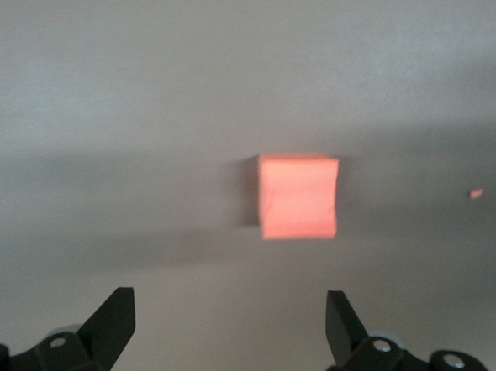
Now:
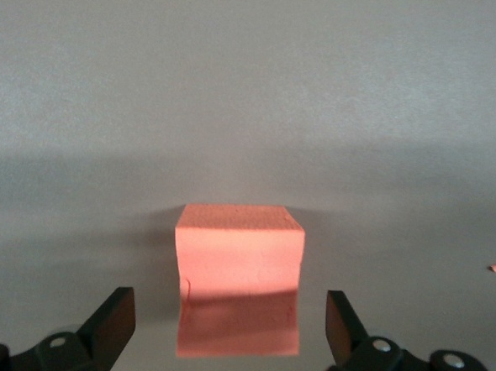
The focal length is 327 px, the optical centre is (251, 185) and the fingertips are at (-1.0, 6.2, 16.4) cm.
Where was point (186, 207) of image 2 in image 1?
[261, 155]
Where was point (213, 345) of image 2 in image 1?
[287, 229]
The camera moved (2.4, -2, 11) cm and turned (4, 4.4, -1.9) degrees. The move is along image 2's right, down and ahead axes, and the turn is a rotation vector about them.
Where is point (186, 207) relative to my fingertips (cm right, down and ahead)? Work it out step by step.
Same point in image 1: (261, 155)
Lens distortion: small
With the camera's turn undone = (261, 155) rotated by (-4, -4.4, 1.9) degrees = (236, 178)
Shift in x = 236 - 186 = 50 px
Pixels from centre = 236 - 251 = -15 px
Depth = (focal length × move right - pixels from centre × move ahead) / shift = (327 × 2.4 - (-15) × 11) / 50 = (784.8 - (-165)) / 50 = 949.8 / 50 = 19.0 cm
Right of the camera = (x - centre x) × depth / focal length = (186 - 251) × 19.0 / 327 = -3.8 cm
Down from the camera = (y - centre y) × depth / focal length = (207 - 185) × 19.0 / 327 = 1.3 cm
Offset = (right, down, depth) - fingertips = (-3.8, 1.3, 19.0) - (-1.0, 6.2, 16.4) = (-2.8, -4.9, 2.6) cm
Between the fingers? no
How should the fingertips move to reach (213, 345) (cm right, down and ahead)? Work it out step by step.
Same point in image 1: (287, 229)
Lens distortion: small
With the camera's turn undone = (287, 229) rotated by (-4, -4.4, 1.9) degrees = (260, 253)
Shift in y = 253 - 345 = -92 px
Pixels from centre = 253 - 185 = 68 px
Depth = (focal length × move down - pixels from centre × move ahead) / shift = (327 × (-2) - 68 × 11) / (-92) = (-654 - 748) / (-92) = -1402 / (-92) = 15.2 cm
Right of the camera = (x - centre x) × depth / focal length = (213 - 251) × 15.2 / 327 = -1.8 cm
Down from the camera = (y - centre y) × depth / focal length = (345 - 185) × 15.2 / 327 = 7.4 cm
Offset = (right, down, depth) - fingertips = (-1.8, 7.4, 15.2) - (-1.0, 6.2, 16.4) = (-0.8, 1.2, -1.2) cm
Between the fingers? maybe
